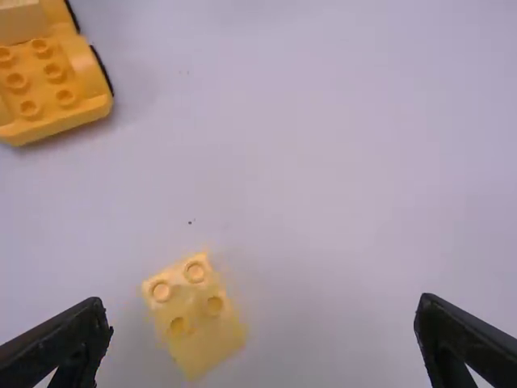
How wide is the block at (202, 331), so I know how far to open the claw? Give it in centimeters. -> 3.2 centimeters
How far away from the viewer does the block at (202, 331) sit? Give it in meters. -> About 0.131 meters.
